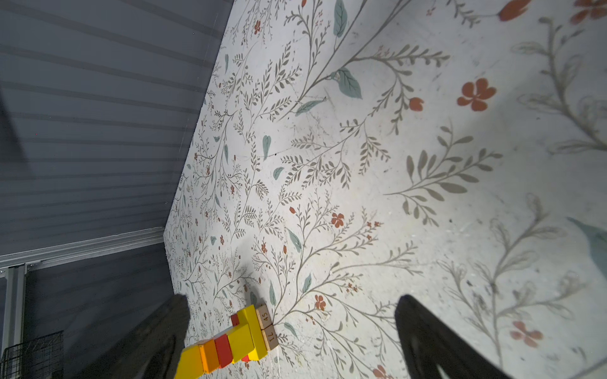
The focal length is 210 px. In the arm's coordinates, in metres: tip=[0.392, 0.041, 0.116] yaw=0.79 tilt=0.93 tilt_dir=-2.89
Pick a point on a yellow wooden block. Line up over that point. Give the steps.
Yellow wooden block: pixel (239, 334)
Where the gripper would land: (393, 250)
Error right in the picture: about -0.175 m
Error up in the picture: about -0.138 m
Picture right, in the arm's axes = (cos(yaw), sin(yaw)) = (cos(0.79), sin(0.79)) = (0.704, 0.710)
Picture up, in the arm's axes = (-sin(yaw), cos(yaw)) = (-0.710, 0.704)
Move = error right * picture right + error up * picture up = -0.175 * (0.704, 0.710) + (-0.138) * (-0.710, 0.704) = (-0.025, -0.221) m
New position = tip + move = (0.392, 0.041) + (-0.025, -0.221) = (0.367, -0.180) m
Length of the move = sqrt((-0.025)^2 + (-0.221)^2) = 0.222 m
Lined up already (within 0.02 m)? 0.222 >= 0.02, so no
